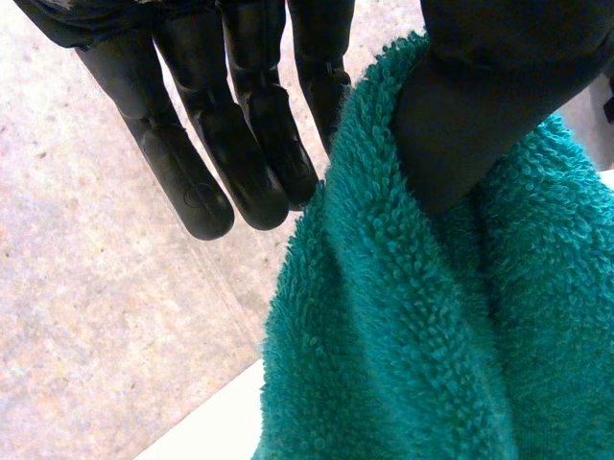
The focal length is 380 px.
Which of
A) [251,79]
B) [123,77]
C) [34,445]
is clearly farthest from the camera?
[34,445]

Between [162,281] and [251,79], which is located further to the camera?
[162,281]

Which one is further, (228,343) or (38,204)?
(228,343)

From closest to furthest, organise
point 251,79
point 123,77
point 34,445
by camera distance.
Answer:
point 123,77 → point 251,79 → point 34,445

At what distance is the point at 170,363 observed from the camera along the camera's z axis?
0.64m

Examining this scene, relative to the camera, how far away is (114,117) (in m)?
0.64

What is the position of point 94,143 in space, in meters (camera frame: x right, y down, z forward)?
(-0.352, -0.149, 0.616)

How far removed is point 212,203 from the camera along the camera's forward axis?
11.8 cm

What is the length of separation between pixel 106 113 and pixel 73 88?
59mm

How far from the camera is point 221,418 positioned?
1.917ft

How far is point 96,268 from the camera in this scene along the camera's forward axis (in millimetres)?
601

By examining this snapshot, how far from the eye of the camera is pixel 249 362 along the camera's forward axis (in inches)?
27.81

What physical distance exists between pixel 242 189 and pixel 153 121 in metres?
0.04

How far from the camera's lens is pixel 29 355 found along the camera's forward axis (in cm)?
55.1

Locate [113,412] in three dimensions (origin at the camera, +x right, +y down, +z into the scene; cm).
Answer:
(-31.0, 28.7, 59.5)

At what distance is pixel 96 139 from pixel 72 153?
4.4 cm

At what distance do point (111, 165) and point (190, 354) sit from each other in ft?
1.15

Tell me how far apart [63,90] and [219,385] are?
562 mm

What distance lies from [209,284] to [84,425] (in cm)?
28.5

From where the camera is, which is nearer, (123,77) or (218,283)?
(123,77)

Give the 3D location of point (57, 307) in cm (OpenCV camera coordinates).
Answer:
(-38.4, 11.4, 57.2)

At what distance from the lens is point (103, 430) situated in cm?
58.6

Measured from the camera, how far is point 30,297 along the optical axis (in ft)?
1.83
